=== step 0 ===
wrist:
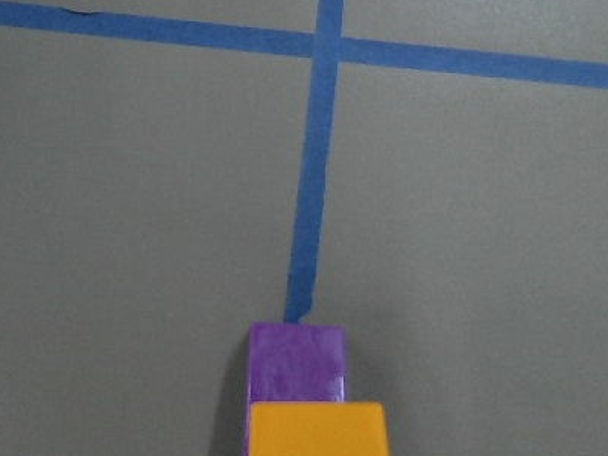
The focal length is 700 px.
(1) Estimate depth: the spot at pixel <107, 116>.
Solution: 26.0 cm
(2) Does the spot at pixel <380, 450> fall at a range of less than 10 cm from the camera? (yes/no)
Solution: no
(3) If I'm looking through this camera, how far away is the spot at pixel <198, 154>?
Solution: 25.9 cm
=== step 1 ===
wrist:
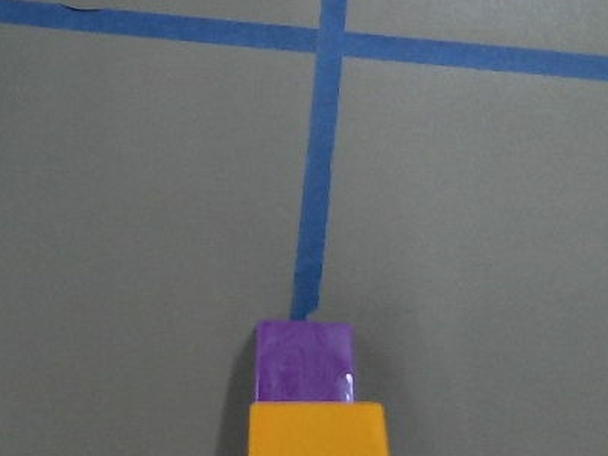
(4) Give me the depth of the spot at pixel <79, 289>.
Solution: 24.6 cm
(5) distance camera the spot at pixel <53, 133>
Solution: 25.5 cm
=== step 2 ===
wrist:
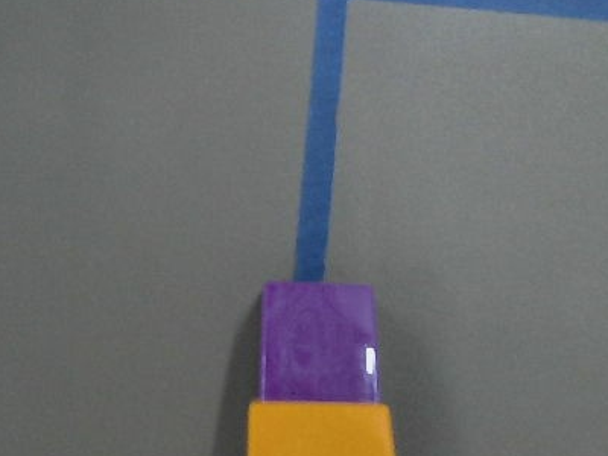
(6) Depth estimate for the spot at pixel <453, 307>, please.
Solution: 22.0 cm
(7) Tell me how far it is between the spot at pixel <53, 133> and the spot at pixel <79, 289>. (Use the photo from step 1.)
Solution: 5.9 cm
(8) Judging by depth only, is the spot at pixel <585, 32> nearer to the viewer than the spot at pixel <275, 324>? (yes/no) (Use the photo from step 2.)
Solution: no
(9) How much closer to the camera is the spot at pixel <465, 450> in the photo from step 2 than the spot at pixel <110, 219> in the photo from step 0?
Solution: 4.1 cm
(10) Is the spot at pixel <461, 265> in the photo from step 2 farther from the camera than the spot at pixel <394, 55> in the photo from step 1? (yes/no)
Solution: no
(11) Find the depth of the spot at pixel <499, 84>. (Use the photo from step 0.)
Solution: 26.9 cm
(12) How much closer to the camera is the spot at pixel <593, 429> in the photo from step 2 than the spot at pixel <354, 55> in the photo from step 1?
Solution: 4.9 cm
